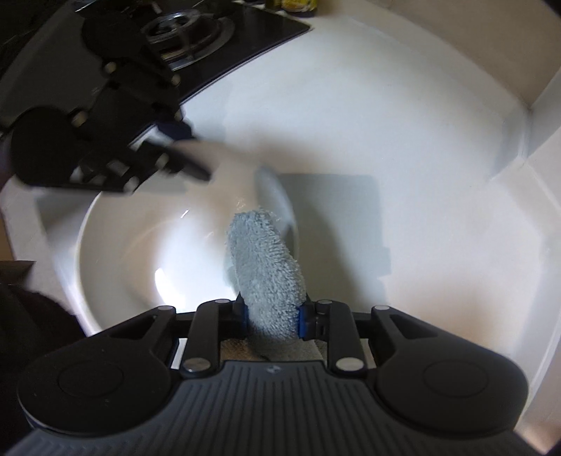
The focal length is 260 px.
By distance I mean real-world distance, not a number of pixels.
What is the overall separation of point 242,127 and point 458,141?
288 millimetres

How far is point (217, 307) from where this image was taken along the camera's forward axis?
8.9 cm

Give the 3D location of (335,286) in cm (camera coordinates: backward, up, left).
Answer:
(-22.8, -5.5, -5.7)

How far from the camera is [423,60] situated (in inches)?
13.05

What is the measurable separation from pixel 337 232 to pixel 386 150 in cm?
12.0

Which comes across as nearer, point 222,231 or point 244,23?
point 222,231

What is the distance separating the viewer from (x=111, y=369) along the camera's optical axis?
0.152ft

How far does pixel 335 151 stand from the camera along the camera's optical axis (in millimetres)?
272

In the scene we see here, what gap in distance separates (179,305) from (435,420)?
0.750ft

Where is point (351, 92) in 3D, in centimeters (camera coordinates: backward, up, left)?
(-30.3, 17.9, -10.5)

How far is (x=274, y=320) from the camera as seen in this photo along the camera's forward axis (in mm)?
100

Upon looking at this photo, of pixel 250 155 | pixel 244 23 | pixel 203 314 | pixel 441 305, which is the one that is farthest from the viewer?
pixel 244 23

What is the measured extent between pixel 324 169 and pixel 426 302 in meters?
0.173

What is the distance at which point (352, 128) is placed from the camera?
28.2 cm

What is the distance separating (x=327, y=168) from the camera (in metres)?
0.266

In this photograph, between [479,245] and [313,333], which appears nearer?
[313,333]

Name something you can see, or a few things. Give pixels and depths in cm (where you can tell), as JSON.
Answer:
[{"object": "grey-blue cloth", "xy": [265, 266]}, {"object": "black gas hob", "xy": [210, 46], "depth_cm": 35.4}]

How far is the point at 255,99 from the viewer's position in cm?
30.5
